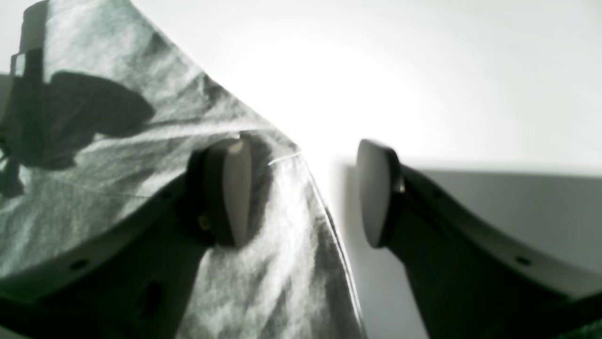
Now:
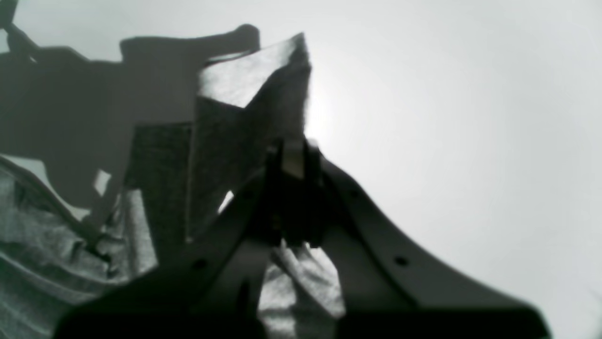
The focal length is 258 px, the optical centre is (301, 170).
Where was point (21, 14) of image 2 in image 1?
out of view
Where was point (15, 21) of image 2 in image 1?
out of view
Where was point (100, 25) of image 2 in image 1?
out of view
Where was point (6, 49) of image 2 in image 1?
out of view
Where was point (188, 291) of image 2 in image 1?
on the gripper
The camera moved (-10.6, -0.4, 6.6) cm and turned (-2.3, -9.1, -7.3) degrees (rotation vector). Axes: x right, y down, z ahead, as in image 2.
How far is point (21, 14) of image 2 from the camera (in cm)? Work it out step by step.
Same point in image 1: out of view, so can't triangulate
Depth ~ 18.7 cm
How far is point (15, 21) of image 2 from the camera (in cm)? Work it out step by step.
Same point in image 1: out of view, so can't triangulate
Depth ~ 18.7 cm
